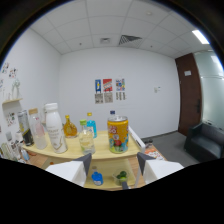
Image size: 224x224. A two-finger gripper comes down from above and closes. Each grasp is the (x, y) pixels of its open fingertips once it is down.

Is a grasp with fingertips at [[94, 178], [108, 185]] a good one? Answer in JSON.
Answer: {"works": false, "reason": "misses"}

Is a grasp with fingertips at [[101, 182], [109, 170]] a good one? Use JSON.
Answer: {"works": false, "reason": "misses"}

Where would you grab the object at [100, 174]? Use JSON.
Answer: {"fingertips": [[90, 173], [101, 173]]}

